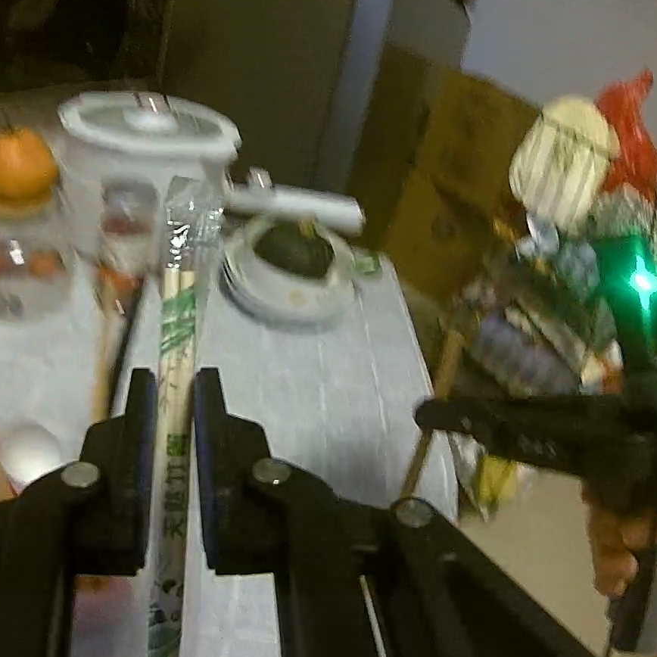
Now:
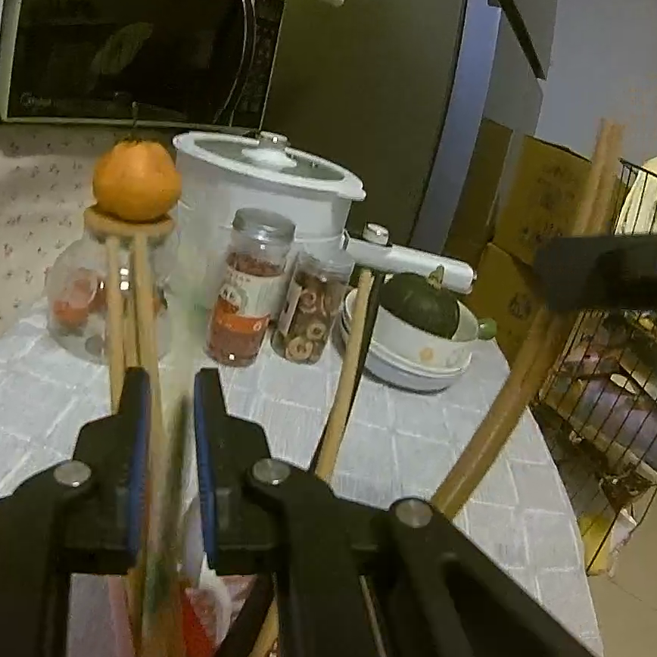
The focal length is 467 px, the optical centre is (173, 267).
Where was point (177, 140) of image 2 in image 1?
[62, 113]
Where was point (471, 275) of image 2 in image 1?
[358, 213]
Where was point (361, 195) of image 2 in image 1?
[231, 150]
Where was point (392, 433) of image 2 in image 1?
[264, 373]
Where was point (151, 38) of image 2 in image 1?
[39, 18]
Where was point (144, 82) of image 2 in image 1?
[36, 59]
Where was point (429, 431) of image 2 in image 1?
[302, 369]
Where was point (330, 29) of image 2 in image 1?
out of view
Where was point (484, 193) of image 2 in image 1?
[395, 125]
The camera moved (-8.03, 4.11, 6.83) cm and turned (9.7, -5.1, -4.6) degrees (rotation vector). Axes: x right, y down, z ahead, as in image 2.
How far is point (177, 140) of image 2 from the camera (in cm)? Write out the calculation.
Same point in image 1: (62, 113)
Lens distortion: too large to triangulate
Estimated depth ≈ 53.7 cm
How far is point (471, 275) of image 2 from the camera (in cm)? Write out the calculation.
Same point in image 1: (358, 213)
Lens distortion: too large to triangulate
Estimated depth ≈ 53.5 cm
